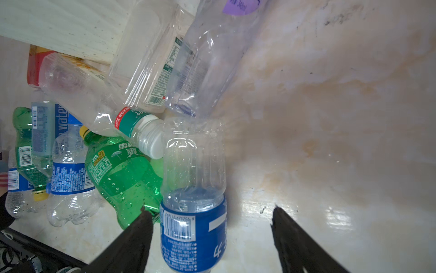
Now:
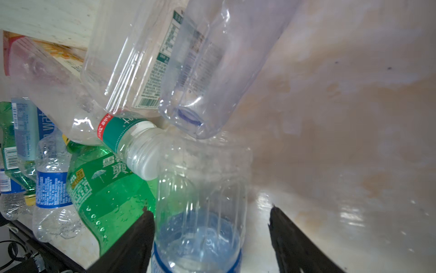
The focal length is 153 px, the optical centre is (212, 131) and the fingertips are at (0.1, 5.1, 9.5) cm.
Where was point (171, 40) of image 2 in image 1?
[173, 56]
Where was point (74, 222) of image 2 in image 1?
[83, 209]
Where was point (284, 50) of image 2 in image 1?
[249, 63]
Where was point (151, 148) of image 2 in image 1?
[157, 133]
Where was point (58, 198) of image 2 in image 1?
[71, 186]
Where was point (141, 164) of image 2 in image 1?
[149, 145]
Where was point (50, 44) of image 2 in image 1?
[73, 58]
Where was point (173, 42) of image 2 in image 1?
[175, 57]
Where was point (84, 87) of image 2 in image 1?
[106, 89]
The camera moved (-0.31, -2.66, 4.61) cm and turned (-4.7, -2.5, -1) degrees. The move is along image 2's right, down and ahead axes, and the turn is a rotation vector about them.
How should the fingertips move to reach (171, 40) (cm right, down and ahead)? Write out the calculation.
In image 1: (173, 56)
Lens distortion: small, but non-square pixels can throw off triangulation
Depth ~ 10.6 cm
Right of the camera ~ -2.8 cm
Down from the camera ~ -5.8 cm
Offset = (right, down, depth) - fingertips = (-2.8, -5.8, 10.6) - (0.1, 5.1, 9.5) = (-2.9, -10.9, 1.1) cm
Would the fingertips close on that exact spot? no
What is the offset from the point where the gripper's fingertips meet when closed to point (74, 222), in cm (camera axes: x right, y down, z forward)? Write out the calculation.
In image 1: (83, 209)
Lens distortion: small
Without the rotation = (83, 209) rotated by (4.7, 2.5, 1) degrees = (97, 189)
Parallax in y = 189 - 222 = -33 px
Pixels from centre = 189 - 131 = 58 px
Depth = (focal length * move down - pixels from centre * move ahead) / parallax = (153 * (-2.66) - 58 * 4.61) / (-33) = (-406.98 - 267.38) / (-33) = -674.36 / (-33) = 20.4 cm
Right of the camera ~ -18.5 cm
Down from the camera ~ 11.4 cm
Offset = (right, down, depth) - fingertips = (-18.5, 11.4, 20.4) - (0.1, 5.1, 9.5) = (-18.6, 6.3, 10.9) cm
Would the fingertips close on that exact spot? no
